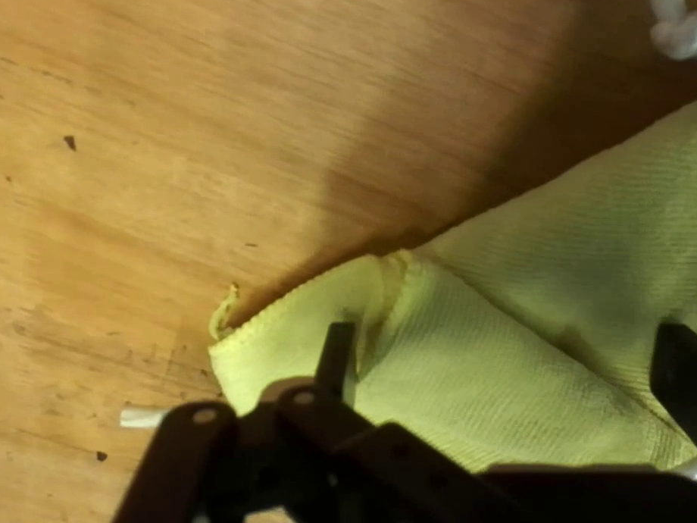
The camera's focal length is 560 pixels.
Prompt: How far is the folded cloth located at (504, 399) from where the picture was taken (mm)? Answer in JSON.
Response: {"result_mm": 160}

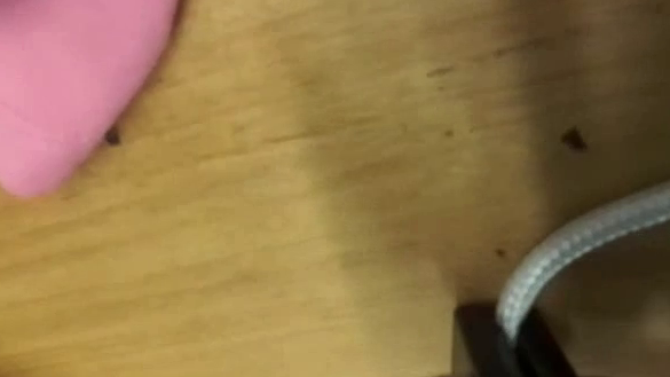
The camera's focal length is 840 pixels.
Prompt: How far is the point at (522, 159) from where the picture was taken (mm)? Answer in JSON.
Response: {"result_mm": 152}

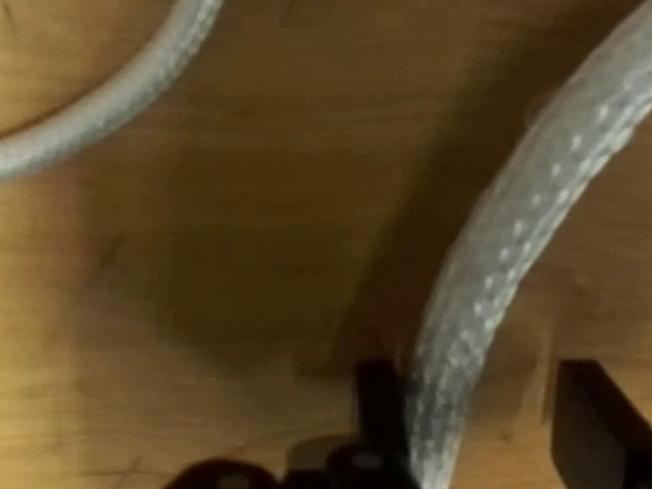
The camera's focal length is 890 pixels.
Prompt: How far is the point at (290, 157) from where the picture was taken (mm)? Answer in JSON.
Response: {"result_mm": 148}

